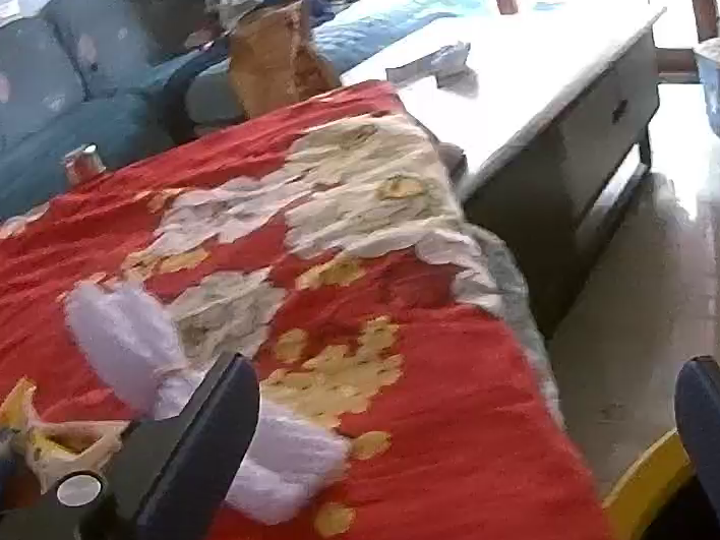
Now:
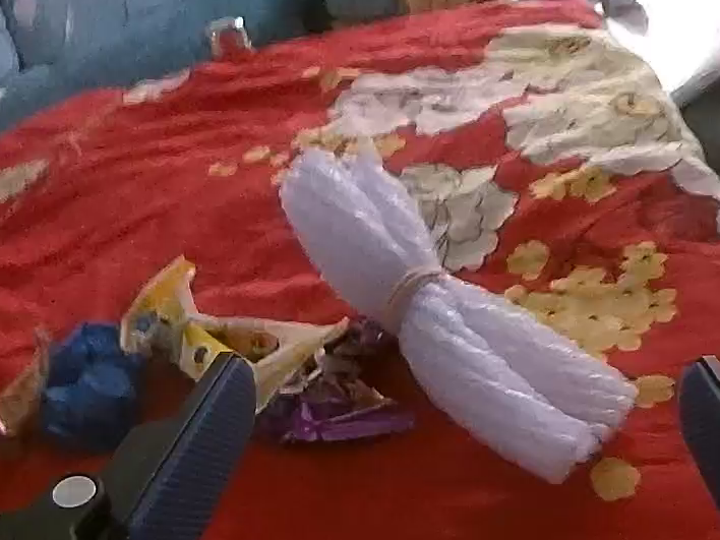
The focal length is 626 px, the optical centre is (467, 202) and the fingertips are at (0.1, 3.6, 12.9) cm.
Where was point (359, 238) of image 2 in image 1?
[118, 350]
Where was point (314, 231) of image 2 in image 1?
[92, 347]
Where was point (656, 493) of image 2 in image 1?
[365, 528]
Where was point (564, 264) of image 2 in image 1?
[317, 345]
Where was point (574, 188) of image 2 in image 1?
[329, 276]
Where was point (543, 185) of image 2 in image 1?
[305, 278]
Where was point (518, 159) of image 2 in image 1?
[290, 256]
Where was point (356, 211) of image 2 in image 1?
[114, 328]
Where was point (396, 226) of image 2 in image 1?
[147, 336]
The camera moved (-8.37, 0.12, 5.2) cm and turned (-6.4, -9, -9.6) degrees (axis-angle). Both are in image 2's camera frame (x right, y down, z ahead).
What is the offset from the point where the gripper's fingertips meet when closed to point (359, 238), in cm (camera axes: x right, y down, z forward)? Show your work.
Match in image 1: (118, 350)
Lens distortion: too large to triangulate
Estimated depth ≈ 21.6 cm
Right of the camera = (x − centre x) × depth ÷ focal length = (359 − 467) × 21.6 ÷ 626 = -3.7 cm
Down from the camera = (y − centre y) × depth ÷ focal length = (238 − 202) × 21.6 ÷ 626 = 1.2 cm
Offset = (right, down, depth) − fingertips = (-3.7, 1.2, 21.6) − (0.1, 3.6, 12.9) = (-3.8, -2.4, 8.7) cm
Would the fingertips close on that exact spot? no
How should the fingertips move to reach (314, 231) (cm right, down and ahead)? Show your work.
Match in image 1: (92, 347)
Lens distortion: too large to triangulate
Estimated depth ≈ 22.4 cm
Right of the camera = (x − centre x) × depth ÷ focal length = (314 − 467) × 22.4 ÷ 626 = -5.5 cm
Down from the camera = (y − centre y) × depth ÷ focal length = (231 − 202) × 22.4 ÷ 626 = 1.0 cm
Offset = (right, down, depth) − fingertips = (-5.5, 1.0, 22.4) − (0.1, 3.6, 12.9) = (-5.6, -2.6, 9.5) cm
Would the fingertips close on that exact spot? no
